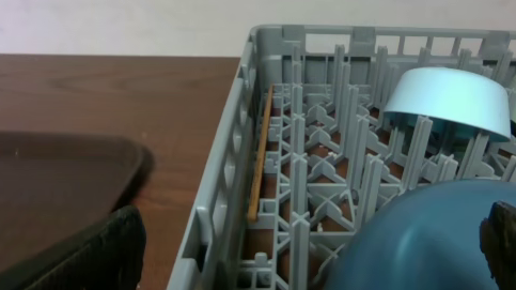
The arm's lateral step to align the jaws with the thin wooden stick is 1.8 in to the left.
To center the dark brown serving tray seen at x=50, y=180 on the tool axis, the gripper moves 9.8 in to the left and 5.1 in down.
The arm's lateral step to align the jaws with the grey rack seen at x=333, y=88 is 1.3 in to the right.
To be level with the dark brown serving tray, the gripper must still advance 7.8 in.
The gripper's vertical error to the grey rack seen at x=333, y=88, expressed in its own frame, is 3.8 in down.
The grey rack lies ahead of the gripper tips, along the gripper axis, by 14.1 in.
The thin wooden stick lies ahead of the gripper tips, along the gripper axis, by 5.9 in.
